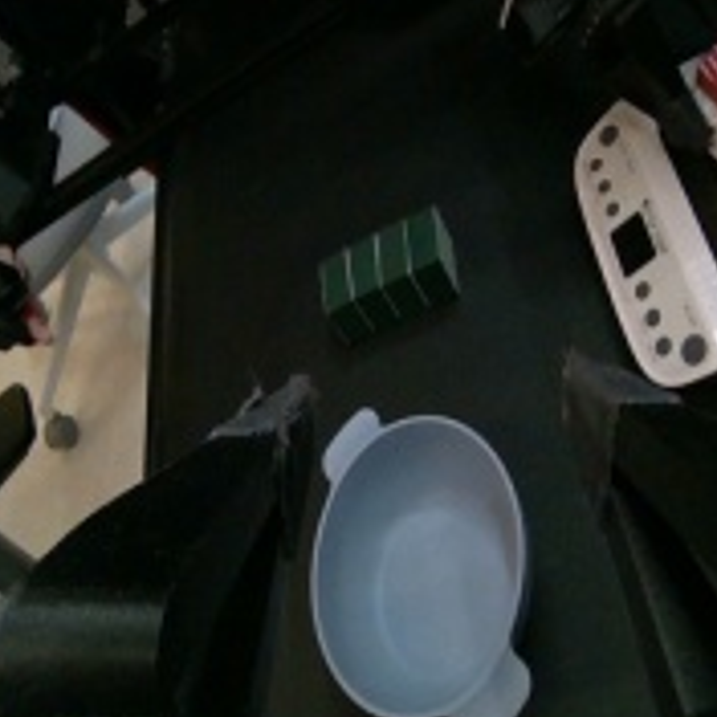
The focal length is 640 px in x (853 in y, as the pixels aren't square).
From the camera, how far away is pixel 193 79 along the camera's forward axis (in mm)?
763

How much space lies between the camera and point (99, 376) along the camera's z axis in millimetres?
1912

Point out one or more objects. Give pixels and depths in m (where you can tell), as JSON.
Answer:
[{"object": "plate", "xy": [421, 572], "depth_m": 0.382}, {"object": "green bar", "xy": [393, 274], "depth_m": 0.453}, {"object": "stove", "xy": [686, 226]}]

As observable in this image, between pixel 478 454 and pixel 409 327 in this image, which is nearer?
pixel 478 454

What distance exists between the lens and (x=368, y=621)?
1.237 feet

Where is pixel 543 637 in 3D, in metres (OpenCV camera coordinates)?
(0.102, 0.114, 0.348)

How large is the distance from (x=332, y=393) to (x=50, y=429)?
5.314ft

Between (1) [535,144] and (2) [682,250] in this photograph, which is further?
(1) [535,144]

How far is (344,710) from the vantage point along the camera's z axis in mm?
387

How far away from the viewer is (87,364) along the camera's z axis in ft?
6.440

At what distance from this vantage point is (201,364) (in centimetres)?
56.3

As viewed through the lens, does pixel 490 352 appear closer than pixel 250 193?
Yes

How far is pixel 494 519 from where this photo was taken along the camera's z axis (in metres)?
0.362

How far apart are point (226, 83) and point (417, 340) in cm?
37.6

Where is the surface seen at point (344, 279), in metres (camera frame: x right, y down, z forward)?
(-0.010, -0.044, 0.475)

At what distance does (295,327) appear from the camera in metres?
0.528

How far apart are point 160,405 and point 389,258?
9.23 inches

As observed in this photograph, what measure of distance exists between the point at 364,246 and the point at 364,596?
0.632 ft
